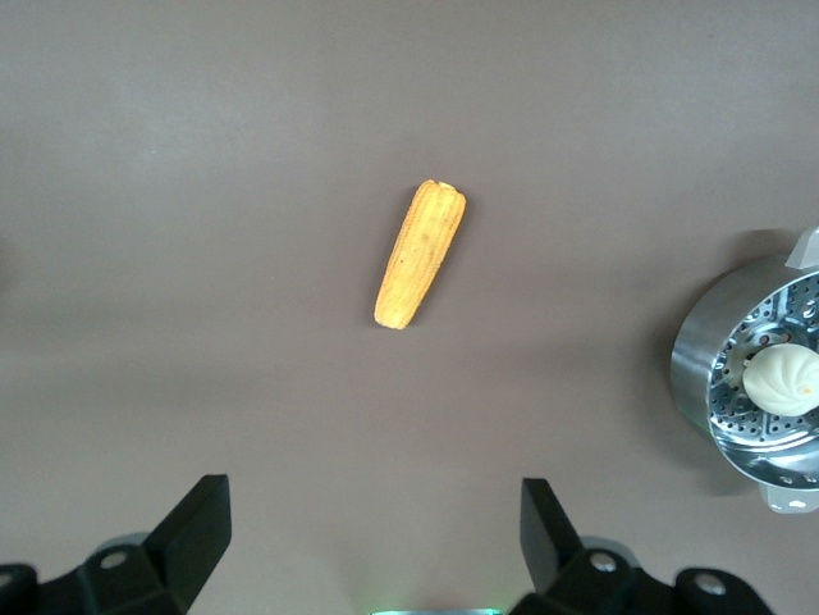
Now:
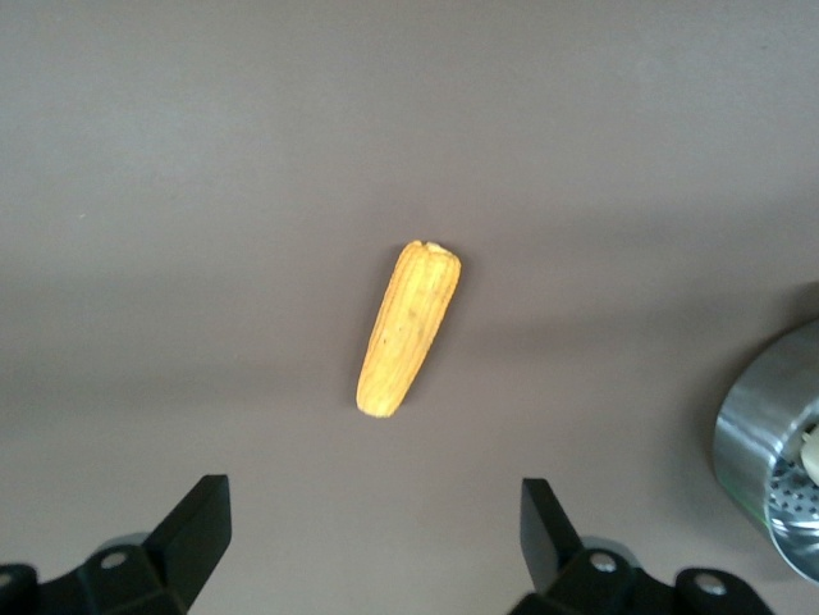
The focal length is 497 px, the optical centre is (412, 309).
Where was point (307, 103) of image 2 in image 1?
[347, 65]
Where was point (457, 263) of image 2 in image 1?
[463, 198]
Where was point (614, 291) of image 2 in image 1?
[590, 231]
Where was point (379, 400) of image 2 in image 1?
[394, 312]
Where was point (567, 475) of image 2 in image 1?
[548, 393]
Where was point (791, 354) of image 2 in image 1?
[732, 286]
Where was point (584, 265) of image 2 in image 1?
[566, 208]
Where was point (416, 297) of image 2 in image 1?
[429, 223]
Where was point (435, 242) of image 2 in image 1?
[445, 182]
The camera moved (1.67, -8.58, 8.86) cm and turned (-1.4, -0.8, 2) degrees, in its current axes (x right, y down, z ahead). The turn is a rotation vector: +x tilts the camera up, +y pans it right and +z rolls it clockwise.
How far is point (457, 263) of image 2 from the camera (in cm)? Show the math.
In image 1: (463, 198)
Lens distortion: small
Corrected for the turn = (463, 198) rotated by (1.4, 0.8, -2) degrees = (466, 183)
Parallax in y = 183 − 263 = -80 px
Pixels from centre = 183 − 309 = -126 px
Depth = (focal length × move down − pixels from centre × move ahead) ÷ parallax = (497 × (-8.58) − (-126) × 8.86) ÷ (-80) = (-4264.26 − (-1116.36)) ÷ (-80) = -3147.9 ÷ (-80) = 39.3 cm
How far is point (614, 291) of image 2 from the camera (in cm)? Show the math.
In image 1: (590, 231)
Lens distortion: small
Corrected for the turn = (590, 231) rotated by (1.4, 0.8, -2) degrees = (596, 212)
Parallax in y = 212 − 291 = -79 px
Pixels from centre = 212 − 309 = -97 px
Depth = (focal length × move down − pixels from centre × move ahead) ÷ parallax = (497 × (-8.58) − (-97) × 8.86) ÷ (-79) = (-4264.26 − (-859.42)) ÷ (-79) = -3404.84 ÷ (-79) = 43.1 cm
